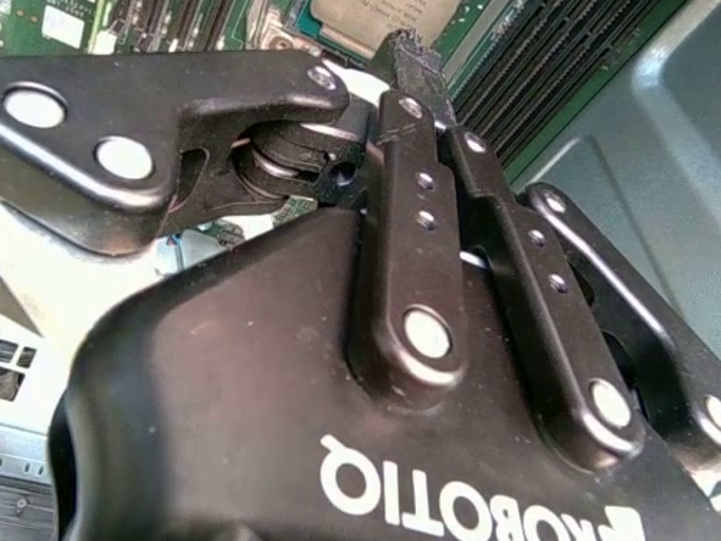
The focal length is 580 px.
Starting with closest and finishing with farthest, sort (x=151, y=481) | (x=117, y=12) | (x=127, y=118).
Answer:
(x=151, y=481)
(x=127, y=118)
(x=117, y=12)

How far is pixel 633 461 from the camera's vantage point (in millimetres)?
73

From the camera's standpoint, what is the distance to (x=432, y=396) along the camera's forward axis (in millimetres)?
62

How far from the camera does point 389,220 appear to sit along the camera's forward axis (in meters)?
0.076

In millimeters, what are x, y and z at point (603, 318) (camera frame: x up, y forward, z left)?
(-9, 103, -43)

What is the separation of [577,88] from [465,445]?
187mm

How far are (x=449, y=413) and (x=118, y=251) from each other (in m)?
0.044

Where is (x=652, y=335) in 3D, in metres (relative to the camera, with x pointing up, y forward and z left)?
(-0.011, 0.095, -0.048)

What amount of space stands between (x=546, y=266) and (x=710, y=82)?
140 millimetres

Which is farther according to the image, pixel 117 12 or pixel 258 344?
pixel 117 12

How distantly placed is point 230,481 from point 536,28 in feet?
0.635

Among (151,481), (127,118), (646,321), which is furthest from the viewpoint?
(646,321)

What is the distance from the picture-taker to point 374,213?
0.267ft

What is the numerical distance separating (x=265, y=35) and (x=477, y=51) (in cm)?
7.5

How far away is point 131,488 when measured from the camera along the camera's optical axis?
49 millimetres

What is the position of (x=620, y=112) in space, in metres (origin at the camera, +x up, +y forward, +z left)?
(0.056, 0.206, -0.093)

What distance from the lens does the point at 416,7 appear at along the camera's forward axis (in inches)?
7.27

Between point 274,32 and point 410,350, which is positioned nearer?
point 410,350

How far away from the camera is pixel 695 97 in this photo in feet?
0.606

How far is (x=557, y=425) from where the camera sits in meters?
0.068

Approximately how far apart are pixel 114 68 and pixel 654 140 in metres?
0.173

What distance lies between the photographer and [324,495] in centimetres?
5.2

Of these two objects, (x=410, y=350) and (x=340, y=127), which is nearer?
(x=410, y=350)
